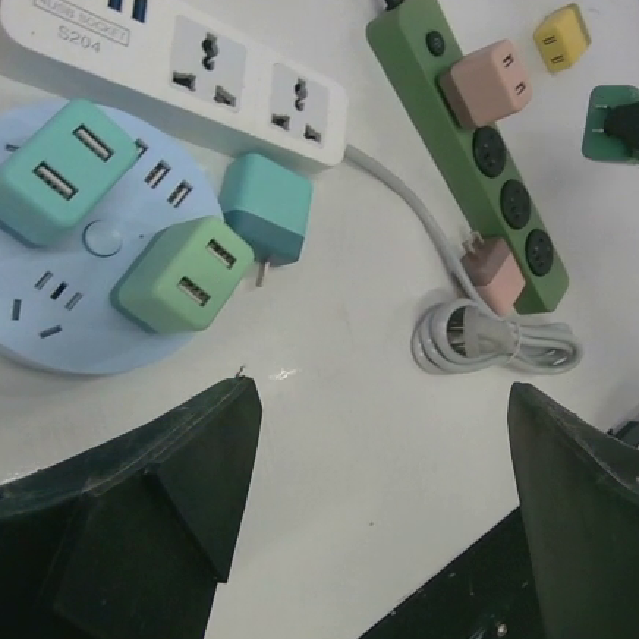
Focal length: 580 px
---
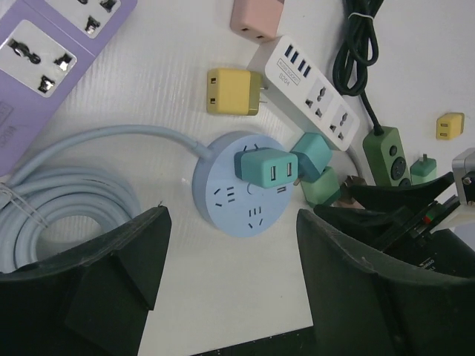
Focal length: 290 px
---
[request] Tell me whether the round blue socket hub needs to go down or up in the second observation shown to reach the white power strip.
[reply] up
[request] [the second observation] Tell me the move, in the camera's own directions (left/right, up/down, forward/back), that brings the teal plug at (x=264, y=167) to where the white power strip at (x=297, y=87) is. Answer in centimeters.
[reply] right by 4 centimeters, up by 8 centimeters and forward by 6 centimeters
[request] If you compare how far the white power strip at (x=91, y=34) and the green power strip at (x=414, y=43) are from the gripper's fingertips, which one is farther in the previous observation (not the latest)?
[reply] the green power strip
